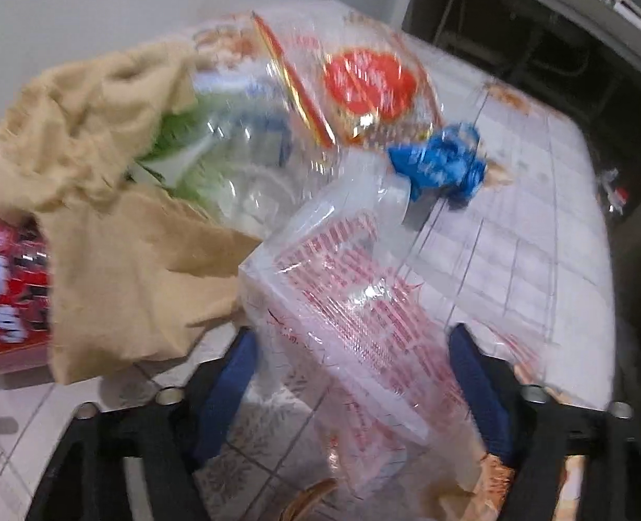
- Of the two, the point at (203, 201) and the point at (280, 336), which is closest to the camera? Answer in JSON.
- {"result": "point at (280, 336)"}
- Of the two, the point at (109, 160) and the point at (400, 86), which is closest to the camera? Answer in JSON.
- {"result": "point at (109, 160)"}
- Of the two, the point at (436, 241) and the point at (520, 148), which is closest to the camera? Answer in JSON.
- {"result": "point at (436, 241)"}
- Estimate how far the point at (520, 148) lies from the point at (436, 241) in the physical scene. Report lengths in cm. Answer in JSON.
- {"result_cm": 20.0}
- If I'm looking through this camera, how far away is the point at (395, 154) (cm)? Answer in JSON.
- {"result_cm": 15.6}
